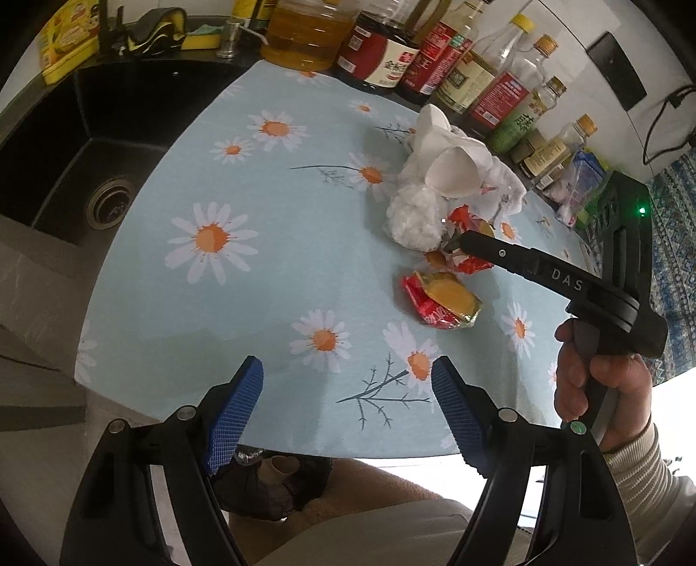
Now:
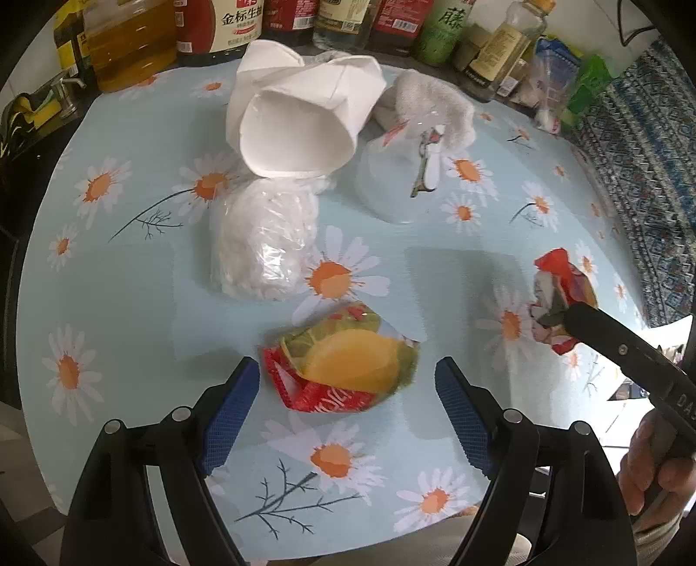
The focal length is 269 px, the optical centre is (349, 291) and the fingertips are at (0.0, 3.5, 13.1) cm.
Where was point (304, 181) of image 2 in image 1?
[440, 198]
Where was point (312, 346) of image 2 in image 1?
[431, 281]
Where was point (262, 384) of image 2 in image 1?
[392, 298]
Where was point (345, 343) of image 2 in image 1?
[449, 286]
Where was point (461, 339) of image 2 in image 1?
[494, 321]
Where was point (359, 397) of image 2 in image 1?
[452, 317]
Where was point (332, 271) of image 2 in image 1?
[437, 254]
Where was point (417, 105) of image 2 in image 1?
[496, 180]
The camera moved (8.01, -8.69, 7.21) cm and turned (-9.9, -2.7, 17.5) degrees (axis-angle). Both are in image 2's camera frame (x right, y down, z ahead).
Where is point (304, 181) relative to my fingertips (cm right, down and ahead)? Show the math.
In image 1: (440, 198)
Lens distortion: too large to triangulate
Depth ≈ 12.5 cm
Right of the camera ≈ -2.2 cm
Down from the camera ≈ -5.4 cm
From the fingertips = (right, down, depth) - fingertips = (-2.2, -5.4, 12.5) - (0.0, 3.5, 13.1) = (-2.2, -8.9, -0.6) cm
Would closing now pinch that exact spot? no
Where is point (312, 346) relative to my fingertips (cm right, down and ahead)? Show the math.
In image 1: (431, 281)
Lens distortion: small
Without the rotation = (431, 281) rotated by (9.9, 2.7, -17.5) degrees = (433, 206)
Shift in y = 206 - 346 = -140 px
Pixels from centre = 206 - 291 = -85 px
Depth = (focal length * move down - pixels from centre * move ahead) / shift = (269 * (-8.69) - (-85) * 7.21) / (-140) = (-2337.61 - (-612.85)) / (-140) = -1724.76 / (-140) = 12.3 cm
Right of the camera = (x - centre x) * depth / focal length = (312 - 349) * 12.3 / 269 = -1.7 cm
Down from the camera = (y - centre y) * depth / focal length = (346 - 291) * 12.3 / 269 = 2.5 cm
From the fingertips = (right, down, depth) - fingertips = (-1.7, 2.5, 12.3) - (0.0, 3.5, 13.1) = (-1.7, -1.0, -0.8) cm
Would closing now pinch that exact spot? yes
